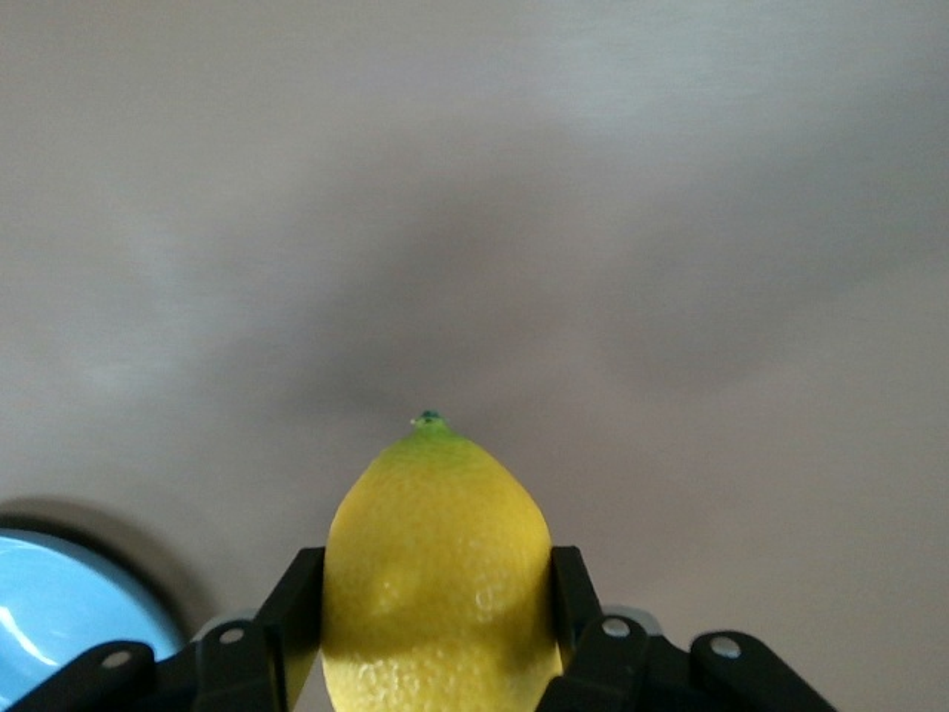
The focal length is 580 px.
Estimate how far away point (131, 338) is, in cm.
29.9
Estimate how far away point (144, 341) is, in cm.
29.9
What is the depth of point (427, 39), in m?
0.24
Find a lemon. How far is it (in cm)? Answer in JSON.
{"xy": [439, 626], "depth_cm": 11.4}
